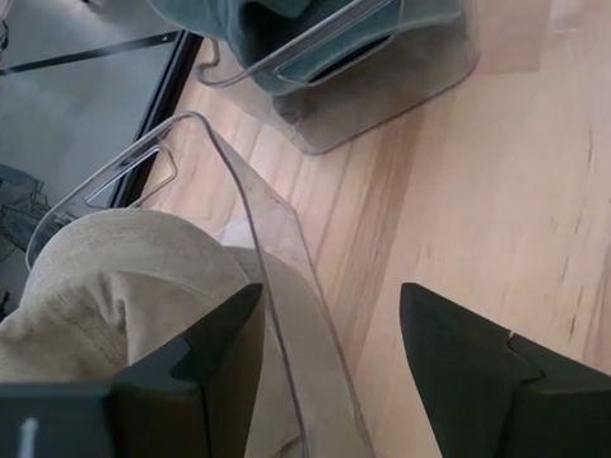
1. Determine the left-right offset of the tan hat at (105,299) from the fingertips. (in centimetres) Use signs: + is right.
-9.3
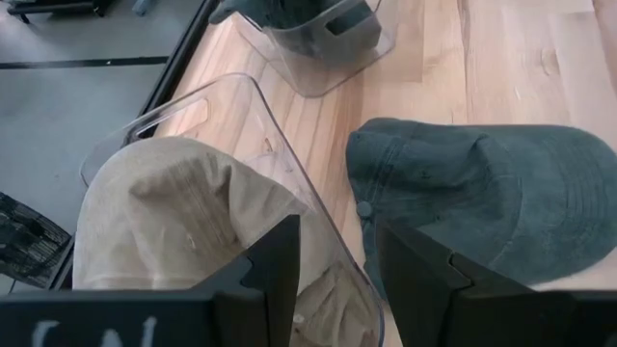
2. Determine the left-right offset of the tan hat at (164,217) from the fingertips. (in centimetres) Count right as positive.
-9.5
